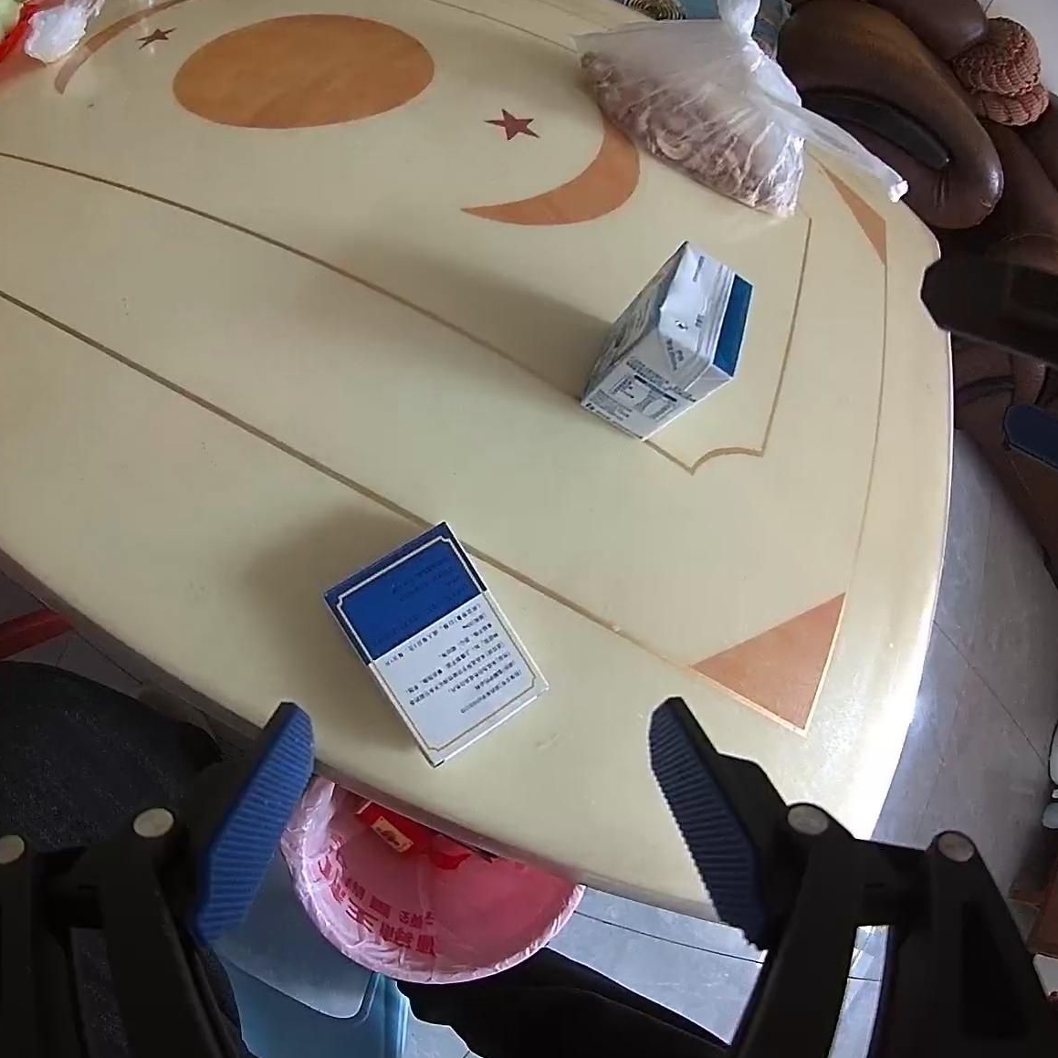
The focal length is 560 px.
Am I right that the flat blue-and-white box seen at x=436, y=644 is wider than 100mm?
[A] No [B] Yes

A

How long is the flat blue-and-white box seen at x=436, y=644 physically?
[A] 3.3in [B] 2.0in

A

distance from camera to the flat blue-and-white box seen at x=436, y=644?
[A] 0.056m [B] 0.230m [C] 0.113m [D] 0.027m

B

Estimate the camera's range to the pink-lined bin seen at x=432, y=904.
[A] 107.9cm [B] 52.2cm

B

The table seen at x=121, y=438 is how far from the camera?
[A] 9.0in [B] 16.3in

A

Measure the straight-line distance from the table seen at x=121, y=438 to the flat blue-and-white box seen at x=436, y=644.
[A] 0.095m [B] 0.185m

B

